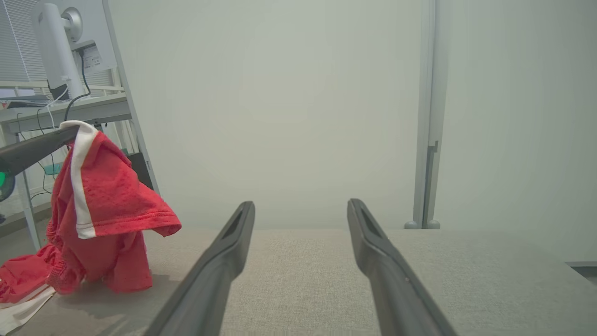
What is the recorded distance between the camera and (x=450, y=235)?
44.6 centimetres

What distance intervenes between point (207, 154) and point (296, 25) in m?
0.501

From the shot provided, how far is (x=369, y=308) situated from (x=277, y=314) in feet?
0.379

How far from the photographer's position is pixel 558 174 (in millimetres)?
629

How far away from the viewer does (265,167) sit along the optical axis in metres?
0.801

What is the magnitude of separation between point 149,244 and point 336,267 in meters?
0.421

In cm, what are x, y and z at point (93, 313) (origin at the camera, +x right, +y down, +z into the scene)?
(-29.5, 18.1, 32.0)

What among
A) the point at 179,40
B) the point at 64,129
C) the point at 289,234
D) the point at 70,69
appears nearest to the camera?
the point at 64,129

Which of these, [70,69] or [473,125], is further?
[70,69]

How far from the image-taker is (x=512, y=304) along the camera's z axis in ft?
0.903

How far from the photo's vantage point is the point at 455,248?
401 millimetres

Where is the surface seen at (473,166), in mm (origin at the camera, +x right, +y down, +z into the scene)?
(518, -63, 673)

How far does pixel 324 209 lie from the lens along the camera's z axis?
81.0 centimetres

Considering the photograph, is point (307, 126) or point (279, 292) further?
point (307, 126)

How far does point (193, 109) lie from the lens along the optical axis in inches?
30.83

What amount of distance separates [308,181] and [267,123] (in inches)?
9.28

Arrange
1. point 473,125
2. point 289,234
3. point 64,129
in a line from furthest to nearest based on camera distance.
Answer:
point 473,125
point 289,234
point 64,129

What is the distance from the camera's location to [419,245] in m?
0.417

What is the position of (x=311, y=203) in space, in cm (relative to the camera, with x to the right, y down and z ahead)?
(4.7, 5.7, 81.2)

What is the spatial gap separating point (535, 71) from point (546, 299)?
61.0 cm

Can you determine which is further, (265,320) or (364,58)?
(364,58)

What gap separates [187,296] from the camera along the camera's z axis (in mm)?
61

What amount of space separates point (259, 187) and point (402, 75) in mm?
569
